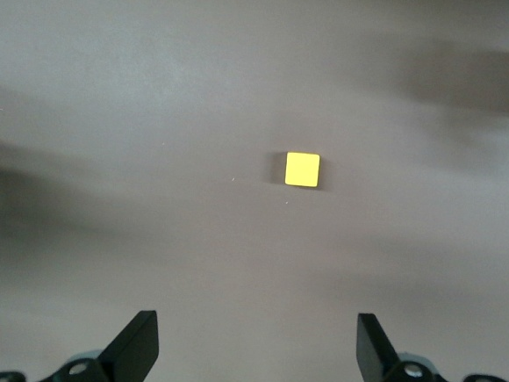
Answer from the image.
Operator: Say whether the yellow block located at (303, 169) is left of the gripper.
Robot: nope
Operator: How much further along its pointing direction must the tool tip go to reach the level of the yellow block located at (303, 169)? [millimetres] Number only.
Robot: 379
